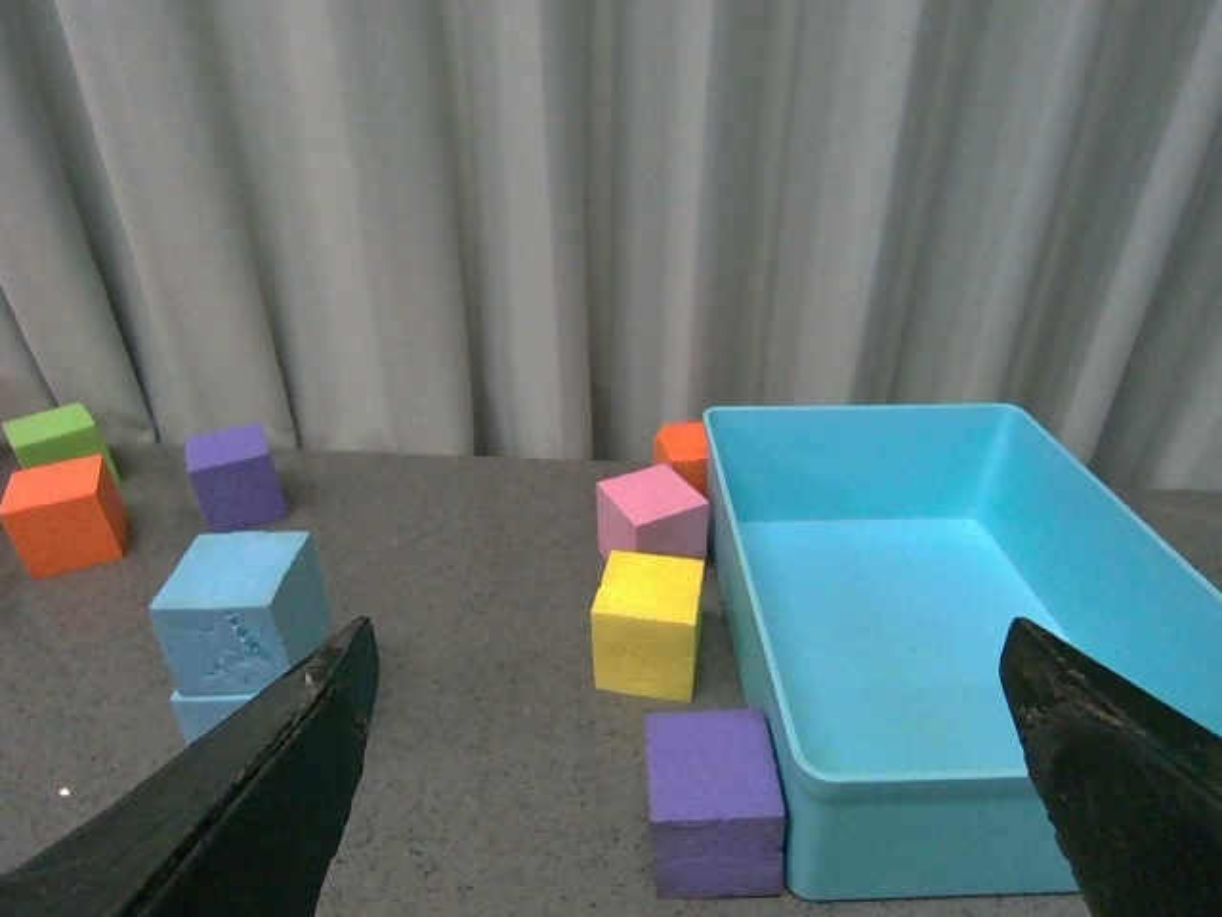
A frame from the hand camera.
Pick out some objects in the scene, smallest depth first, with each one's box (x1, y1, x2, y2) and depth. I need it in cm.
purple cube: [645, 709, 785, 898]; 32.6 cm
light blue cube: [151, 531, 330, 697]; 36.5 cm
yellow cube: [592, 550, 705, 701]; 43.5 cm
pink cube: [596, 464, 710, 560]; 51.5 cm
orange cube: [0, 455, 128, 579]; 54.6 cm
blue plastic bin: [705, 405, 1222, 900]; 56.3 cm
purple cube: [185, 424, 288, 533]; 58.9 cm
orange cube: [655, 420, 708, 497]; 59.7 cm
green cube: [2, 403, 120, 483]; 63.1 cm

